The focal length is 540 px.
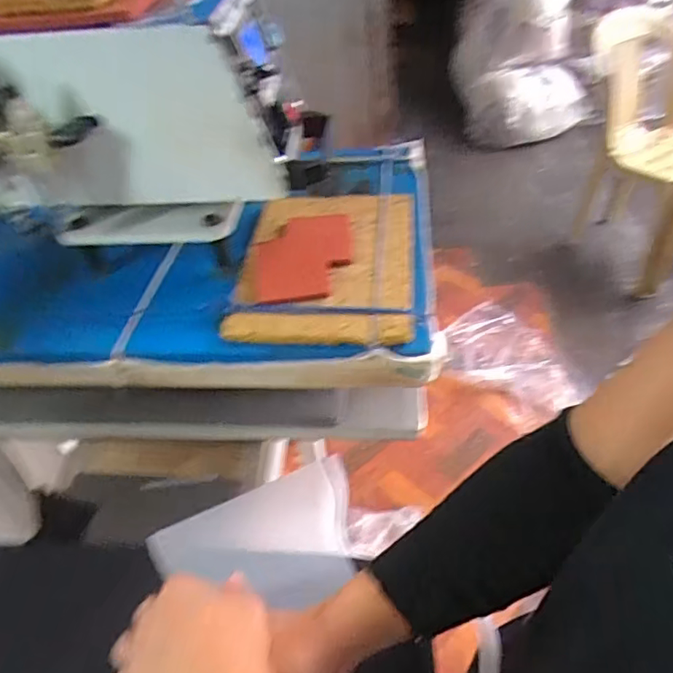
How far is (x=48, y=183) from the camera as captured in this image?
1.733 ft

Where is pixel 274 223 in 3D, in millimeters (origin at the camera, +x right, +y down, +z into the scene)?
(-77, -141, 673)

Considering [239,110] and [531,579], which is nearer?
[531,579]

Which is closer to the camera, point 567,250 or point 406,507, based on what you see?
point 406,507

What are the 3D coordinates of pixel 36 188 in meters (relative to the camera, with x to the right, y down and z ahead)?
(-0.295, -0.146, 0.532)

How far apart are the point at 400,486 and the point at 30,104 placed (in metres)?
1.32

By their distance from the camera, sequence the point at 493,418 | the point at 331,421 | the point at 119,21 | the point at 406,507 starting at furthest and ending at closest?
the point at 493,418, the point at 406,507, the point at 331,421, the point at 119,21

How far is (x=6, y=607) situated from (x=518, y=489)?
44.4 centimetres

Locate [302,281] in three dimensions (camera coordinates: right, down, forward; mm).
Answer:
(-36, -59, 577)

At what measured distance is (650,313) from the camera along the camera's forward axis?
2073 mm

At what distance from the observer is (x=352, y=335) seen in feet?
1.74

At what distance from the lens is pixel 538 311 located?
7.044 ft

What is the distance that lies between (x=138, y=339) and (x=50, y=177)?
0.581 ft

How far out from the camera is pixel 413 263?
1.986 ft

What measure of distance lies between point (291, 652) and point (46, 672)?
0.23m

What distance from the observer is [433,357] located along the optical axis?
20.63 inches

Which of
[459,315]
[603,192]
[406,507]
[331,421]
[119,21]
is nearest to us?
[119,21]

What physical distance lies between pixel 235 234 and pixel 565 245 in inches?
88.31

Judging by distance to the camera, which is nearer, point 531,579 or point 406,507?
point 531,579

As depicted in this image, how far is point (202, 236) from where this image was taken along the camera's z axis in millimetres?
578

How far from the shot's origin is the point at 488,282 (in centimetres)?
235.5

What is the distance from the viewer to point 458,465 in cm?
161.4

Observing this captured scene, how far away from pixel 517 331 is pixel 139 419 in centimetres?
164.0
